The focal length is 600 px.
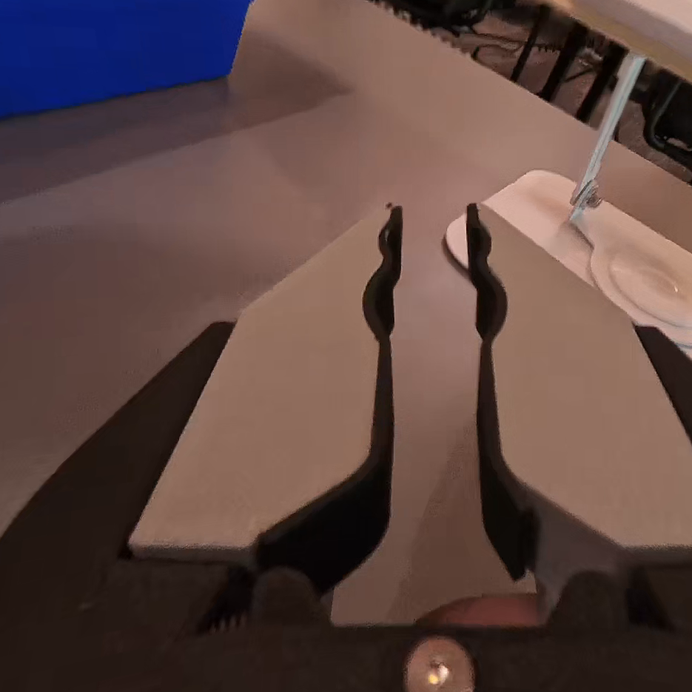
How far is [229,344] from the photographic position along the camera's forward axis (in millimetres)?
95

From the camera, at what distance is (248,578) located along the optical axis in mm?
68

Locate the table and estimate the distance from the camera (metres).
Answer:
[34, 287], 0.231 metres

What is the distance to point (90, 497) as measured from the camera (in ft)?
0.250

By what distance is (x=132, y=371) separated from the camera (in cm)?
21.6

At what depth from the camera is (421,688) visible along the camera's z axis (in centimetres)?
5.5
